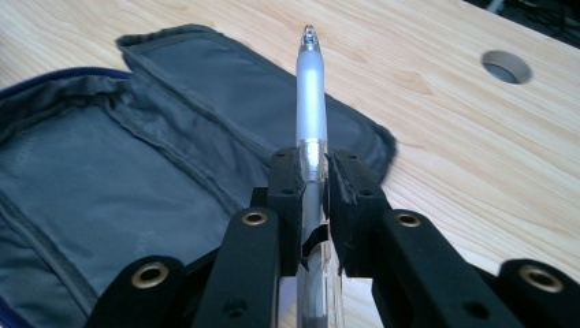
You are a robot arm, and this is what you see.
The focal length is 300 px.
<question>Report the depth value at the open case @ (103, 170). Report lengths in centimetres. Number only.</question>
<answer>20.0</answer>
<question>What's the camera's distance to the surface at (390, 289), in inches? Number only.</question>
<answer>2.7</answer>
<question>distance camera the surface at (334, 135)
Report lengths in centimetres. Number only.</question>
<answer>20.6</answer>
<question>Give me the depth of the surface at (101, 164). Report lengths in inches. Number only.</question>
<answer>8.0</answer>
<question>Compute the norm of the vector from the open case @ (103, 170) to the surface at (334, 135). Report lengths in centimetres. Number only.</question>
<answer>15.9</answer>
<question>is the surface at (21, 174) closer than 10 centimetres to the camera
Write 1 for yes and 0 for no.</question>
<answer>0</answer>
